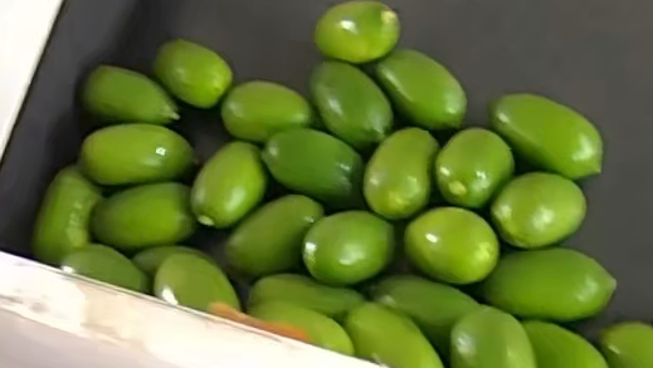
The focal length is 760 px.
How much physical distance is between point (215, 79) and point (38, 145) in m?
0.12

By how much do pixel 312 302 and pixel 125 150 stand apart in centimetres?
16.0

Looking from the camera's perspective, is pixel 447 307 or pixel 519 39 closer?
pixel 447 307

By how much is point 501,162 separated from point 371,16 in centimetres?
12.1

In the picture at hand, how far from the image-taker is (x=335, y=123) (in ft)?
1.54

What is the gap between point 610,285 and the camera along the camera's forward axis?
1.357 ft

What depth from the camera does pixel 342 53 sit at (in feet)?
1.59

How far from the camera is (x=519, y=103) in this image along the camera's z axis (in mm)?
458

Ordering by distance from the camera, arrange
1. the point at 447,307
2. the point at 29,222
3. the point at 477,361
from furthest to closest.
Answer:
the point at 29,222 > the point at 447,307 > the point at 477,361

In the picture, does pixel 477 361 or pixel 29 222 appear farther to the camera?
pixel 29 222

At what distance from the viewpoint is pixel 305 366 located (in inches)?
11.49

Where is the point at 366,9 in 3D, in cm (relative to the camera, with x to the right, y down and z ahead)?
(2.5, -10.9, 47.3)

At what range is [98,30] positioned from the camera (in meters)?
0.52

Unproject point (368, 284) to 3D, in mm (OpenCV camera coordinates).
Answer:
(24, 59, 442)

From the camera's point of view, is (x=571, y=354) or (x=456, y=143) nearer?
(x=571, y=354)

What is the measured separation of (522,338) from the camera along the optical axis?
1.234ft

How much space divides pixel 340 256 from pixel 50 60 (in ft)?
0.74

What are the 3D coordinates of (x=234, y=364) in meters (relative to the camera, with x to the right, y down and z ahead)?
(-0.037, 0.072, 0.304)

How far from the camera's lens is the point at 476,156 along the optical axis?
1.446 ft

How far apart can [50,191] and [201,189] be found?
10.4 centimetres

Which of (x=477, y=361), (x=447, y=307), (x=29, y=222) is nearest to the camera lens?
(x=477, y=361)

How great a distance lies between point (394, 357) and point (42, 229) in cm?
23.8

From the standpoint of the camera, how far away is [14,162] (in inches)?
18.20
